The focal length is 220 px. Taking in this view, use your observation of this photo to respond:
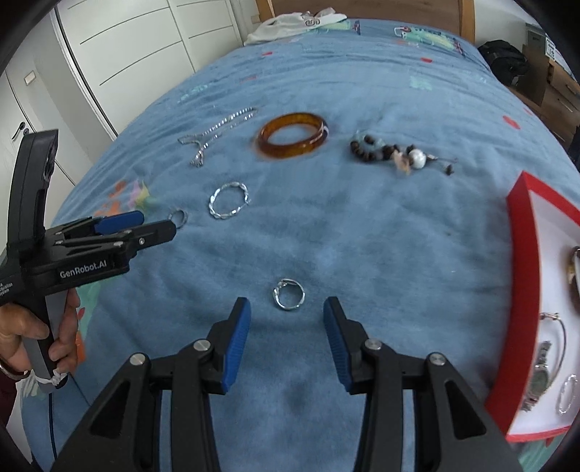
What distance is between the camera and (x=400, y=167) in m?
0.16

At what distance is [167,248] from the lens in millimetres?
182

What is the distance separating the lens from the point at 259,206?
179 millimetres

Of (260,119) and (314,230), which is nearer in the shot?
(314,230)

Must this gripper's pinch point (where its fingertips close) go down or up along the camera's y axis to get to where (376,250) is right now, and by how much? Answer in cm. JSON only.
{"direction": "up", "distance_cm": 3.3}

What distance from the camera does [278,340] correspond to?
124mm

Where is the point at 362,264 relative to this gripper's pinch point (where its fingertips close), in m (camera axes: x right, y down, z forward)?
(0.046, -0.024, 0.004)

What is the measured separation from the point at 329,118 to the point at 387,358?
242 millimetres

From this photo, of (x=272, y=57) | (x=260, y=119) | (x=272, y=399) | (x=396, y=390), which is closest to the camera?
(x=396, y=390)

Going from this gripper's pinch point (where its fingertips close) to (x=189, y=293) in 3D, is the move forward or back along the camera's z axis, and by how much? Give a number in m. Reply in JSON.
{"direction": "forward", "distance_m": 0.026}

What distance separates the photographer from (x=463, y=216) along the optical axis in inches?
5.03

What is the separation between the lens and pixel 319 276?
0.14 meters

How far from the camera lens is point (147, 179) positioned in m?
0.25

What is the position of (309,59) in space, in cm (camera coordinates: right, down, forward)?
(5.7, -46.3, 41.2)

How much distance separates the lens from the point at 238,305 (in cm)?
10.8

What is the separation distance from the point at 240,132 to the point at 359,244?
20.2 cm

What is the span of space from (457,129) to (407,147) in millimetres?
118

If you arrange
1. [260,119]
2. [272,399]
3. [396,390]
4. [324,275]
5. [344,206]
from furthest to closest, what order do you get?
1. [260,119]
2. [344,206]
3. [324,275]
4. [272,399]
5. [396,390]

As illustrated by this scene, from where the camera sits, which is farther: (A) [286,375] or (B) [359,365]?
(A) [286,375]

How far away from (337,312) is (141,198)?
0.830 feet

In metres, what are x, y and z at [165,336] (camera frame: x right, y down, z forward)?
(-0.094, 0.070, 0.143)

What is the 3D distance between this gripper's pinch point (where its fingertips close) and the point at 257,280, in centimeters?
3.0

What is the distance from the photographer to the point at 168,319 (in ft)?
0.49

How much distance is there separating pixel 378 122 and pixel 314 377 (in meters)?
0.25

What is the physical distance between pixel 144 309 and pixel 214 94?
0.42 meters

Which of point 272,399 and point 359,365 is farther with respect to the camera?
point 272,399

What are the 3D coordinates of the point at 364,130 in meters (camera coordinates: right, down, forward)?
(0.082, -0.120, 0.202)
